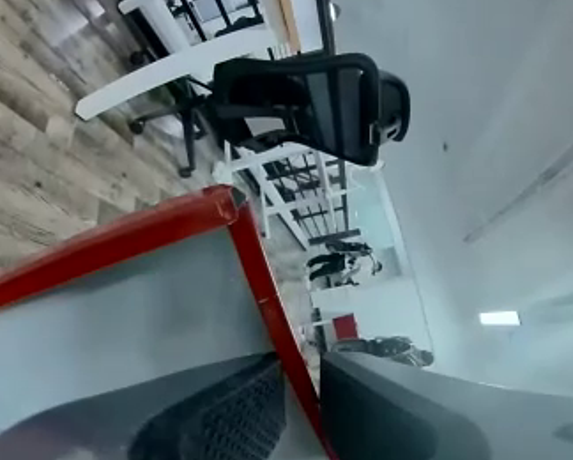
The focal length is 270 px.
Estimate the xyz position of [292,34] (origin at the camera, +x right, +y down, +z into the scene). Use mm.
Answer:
(11, -524, 620)

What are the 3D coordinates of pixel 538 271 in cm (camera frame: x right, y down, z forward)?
(326.4, 56.7, 264.7)

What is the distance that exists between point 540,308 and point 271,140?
13.072 ft

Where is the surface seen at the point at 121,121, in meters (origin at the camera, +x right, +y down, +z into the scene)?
(-0.672, -0.434, 0.950)

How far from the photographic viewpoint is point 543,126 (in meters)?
2.139

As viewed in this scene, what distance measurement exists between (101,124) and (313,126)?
0.809 m

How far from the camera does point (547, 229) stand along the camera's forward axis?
2425 millimetres

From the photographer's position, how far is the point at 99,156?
0.835m

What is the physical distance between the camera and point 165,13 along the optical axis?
111.4 cm

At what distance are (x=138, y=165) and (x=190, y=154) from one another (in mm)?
356

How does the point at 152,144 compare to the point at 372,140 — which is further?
the point at 152,144

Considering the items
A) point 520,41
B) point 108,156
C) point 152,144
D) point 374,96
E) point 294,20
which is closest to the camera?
point 294,20

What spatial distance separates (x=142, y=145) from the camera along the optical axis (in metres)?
1.086

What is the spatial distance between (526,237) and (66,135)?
449.2cm

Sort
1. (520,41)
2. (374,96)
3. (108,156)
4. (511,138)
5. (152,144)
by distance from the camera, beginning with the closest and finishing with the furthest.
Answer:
1. (374,96)
2. (108,156)
3. (152,144)
4. (520,41)
5. (511,138)

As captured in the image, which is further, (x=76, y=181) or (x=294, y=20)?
(x=76, y=181)

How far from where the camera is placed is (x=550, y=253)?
240.2 centimetres

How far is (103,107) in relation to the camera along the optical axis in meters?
0.744

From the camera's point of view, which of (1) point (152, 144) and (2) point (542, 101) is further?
(2) point (542, 101)

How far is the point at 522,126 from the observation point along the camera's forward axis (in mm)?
2477

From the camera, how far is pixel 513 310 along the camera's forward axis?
10.489 feet

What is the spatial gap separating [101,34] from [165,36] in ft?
1.648

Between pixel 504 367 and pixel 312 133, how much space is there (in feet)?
15.597
